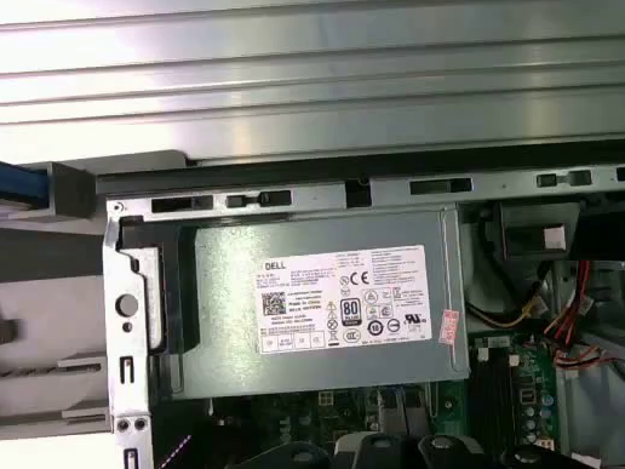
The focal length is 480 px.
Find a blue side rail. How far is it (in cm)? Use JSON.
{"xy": [22, 178], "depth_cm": 30.9}
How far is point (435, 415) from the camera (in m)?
0.35
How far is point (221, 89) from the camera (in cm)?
38.0
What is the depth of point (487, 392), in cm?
34.8
